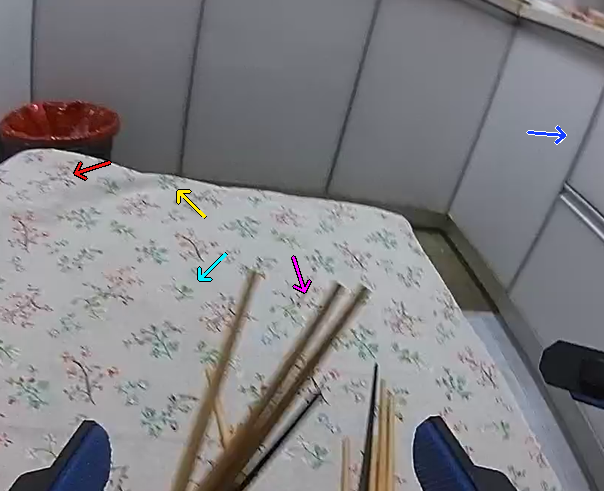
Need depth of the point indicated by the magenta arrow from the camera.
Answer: 50.5 cm
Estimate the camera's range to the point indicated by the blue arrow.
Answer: 91.6 cm
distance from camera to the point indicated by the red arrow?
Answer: 55.0 cm
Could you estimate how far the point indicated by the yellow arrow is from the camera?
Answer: 60.6 cm
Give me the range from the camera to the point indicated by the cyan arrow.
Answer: 47.9 cm
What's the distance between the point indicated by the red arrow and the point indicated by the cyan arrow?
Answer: 24.2 cm
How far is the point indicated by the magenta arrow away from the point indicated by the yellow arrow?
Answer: 23.4 cm
